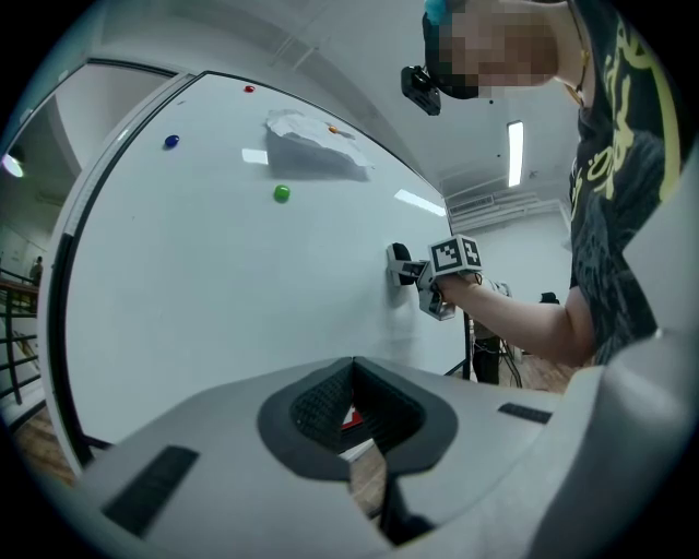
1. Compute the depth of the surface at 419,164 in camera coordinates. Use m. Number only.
2.547
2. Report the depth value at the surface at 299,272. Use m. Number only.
0.275
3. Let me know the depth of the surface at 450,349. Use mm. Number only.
528
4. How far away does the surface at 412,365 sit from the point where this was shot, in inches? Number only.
15.2
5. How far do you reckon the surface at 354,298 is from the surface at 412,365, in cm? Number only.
25.2
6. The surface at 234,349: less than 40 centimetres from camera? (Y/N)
Y
